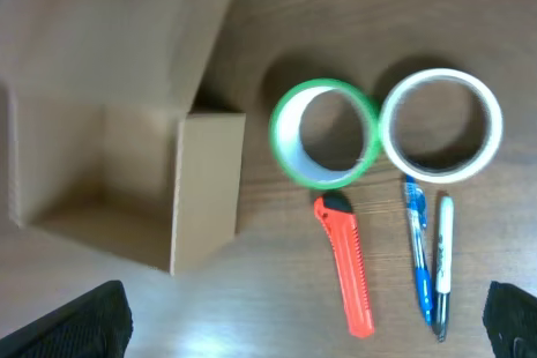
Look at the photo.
Query: Reading the image from left to right, which do you come to first, the blue pen @ (415,200) or the green tape roll @ (310,174)? Answer in JSON.
Result: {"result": "the green tape roll"}
Query: Imagine showing someone this image flipped left-to-right; which object would they see farther left, the green tape roll @ (310,174) or the blue pen @ (415,200)? Answer in JSON.
Result: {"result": "the blue pen"}
